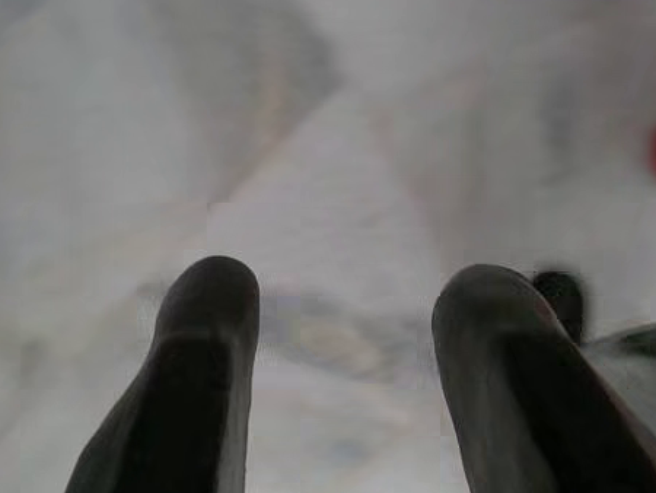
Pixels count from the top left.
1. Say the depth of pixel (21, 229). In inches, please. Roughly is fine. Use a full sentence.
Seen from the camera, pixel (21, 229) lies at a depth of 31 in.
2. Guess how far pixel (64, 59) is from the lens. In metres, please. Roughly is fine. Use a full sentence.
The estimated depth of pixel (64, 59) from the camera is 0.79 m.
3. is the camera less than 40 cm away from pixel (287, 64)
no
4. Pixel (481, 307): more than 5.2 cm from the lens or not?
yes
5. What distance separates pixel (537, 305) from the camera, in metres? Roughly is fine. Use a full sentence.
The distance from the camera to pixel (537, 305) is 0.09 m.
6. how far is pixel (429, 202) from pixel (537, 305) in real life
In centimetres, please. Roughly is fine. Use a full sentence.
Measured point to point, pixel (537, 305) and pixel (429, 202) are 55 cm apart.
